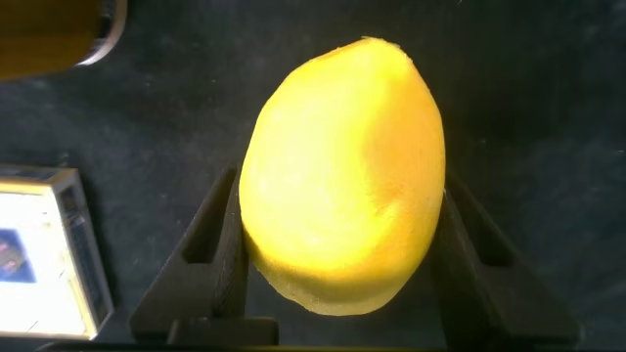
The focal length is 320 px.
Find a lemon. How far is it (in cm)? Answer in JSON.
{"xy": [341, 176], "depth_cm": 8.2}
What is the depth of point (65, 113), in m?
0.136
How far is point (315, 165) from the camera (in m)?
0.084
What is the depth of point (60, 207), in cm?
14.1
